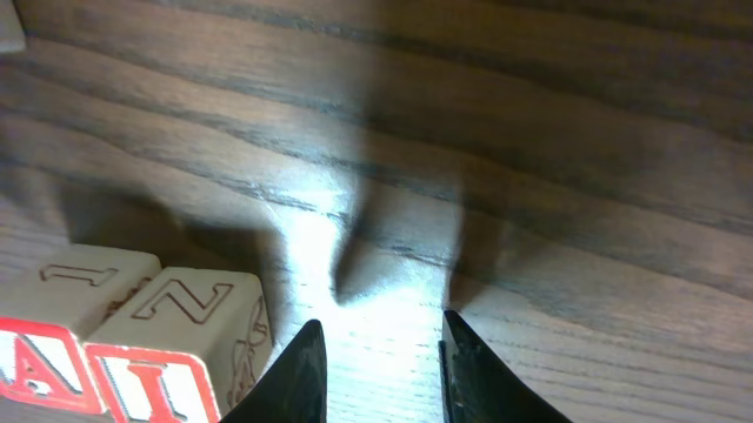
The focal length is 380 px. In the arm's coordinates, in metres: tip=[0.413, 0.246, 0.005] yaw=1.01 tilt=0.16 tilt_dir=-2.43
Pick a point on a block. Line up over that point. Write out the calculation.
Block: at (179, 350)
Going straight down, the gripper lands at: (378, 319)
Offset right in the image ≈ -0.038 m
Offset up in the image ≈ 0.009 m, ignoring height (the point only appears below the landing spot because of the viewpoint)
Image right, in the arm's axes = (cos(yaw), sin(yaw)) = (cos(1.01), sin(1.01)) = (0.532, 0.847)
Image up, in the arm's axes = (-sin(yaw), cos(yaw)) = (-0.847, 0.532)
Move = offset right * image right + offset up * image up = -0.038 * (0.532, 0.847) + 0.009 * (-0.847, 0.532) = (-0.028, -0.027) m
Target = tip + move = (0.413, 0.246) + (-0.028, -0.027) = (0.385, 0.219) m
Length of the move = sqrt((-0.028)^2 + (-0.027)^2) = 0.039 m
Lined up before moving (within 0.02 m)? 0.039 >= 0.02, so no
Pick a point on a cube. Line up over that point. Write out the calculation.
Cube: at (61, 299)
Going straight down, the gripper lands at: (378, 319)
Offset right in the image ≈ -0.071 m
Offset up in the image ≈ 0.014 m
Image right, in the arm's axes = (cos(yaw), sin(yaw)) = (cos(1.01), sin(1.01)) = (0.532, 0.847)
Image up, in the arm's axes = (-sin(yaw), cos(yaw)) = (-0.847, 0.532)
Move = offset right * image right + offset up * image up = -0.071 * (0.532, 0.847) + 0.014 * (-0.847, 0.532) = (-0.050, -0.053) m
Target = tip + move = (0.413, 0.246) + (-0.050, -0.053) = (0.363, 0.193) m
Length of the move = sqrt((-0.050)^2 + (-0.053)^2) = 0.073 m
Lined up before moving (within 0.02 m)? 0.073 >= 0.02, so no
